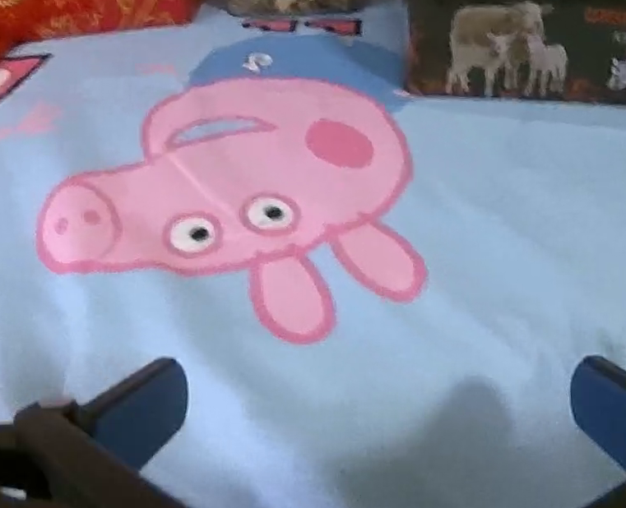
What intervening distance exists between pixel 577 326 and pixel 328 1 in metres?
0.27

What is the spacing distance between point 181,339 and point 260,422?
0.04m

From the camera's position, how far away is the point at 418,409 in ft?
0.55

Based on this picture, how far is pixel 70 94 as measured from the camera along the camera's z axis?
31.3cm

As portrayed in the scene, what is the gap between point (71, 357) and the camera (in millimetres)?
188

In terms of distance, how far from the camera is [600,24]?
247 mm

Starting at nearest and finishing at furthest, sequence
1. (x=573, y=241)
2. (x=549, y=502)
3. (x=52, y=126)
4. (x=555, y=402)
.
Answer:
(x=549, y=502), (x=555, y=402), (x=573, y=241), (x=52, y=126)

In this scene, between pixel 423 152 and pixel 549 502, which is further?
pixel 423 152

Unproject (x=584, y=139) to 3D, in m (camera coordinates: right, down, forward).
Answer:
(0.122, -0.051, 0.253)

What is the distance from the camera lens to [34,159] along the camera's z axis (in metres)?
0.27

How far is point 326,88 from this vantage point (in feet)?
0.97

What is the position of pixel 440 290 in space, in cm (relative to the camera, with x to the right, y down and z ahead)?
(4.2, 1.2, 19.9)

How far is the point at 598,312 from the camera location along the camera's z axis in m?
0.19

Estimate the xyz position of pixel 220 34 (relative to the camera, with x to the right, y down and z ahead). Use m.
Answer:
(-0.060, -0.135, 0.361)

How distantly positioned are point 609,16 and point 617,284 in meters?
0.14

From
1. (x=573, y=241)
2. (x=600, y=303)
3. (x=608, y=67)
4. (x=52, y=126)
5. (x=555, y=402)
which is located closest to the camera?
(x=555, y=402)

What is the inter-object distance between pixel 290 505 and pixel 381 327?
6.4 centimetres

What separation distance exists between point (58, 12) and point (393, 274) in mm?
312

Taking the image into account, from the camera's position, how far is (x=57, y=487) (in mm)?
78

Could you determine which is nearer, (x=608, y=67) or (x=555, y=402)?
(x=555, y=402)

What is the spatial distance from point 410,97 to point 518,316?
13.9 centimetres

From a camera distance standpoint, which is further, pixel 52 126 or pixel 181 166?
pixel 52 126

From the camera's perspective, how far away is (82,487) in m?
0.07
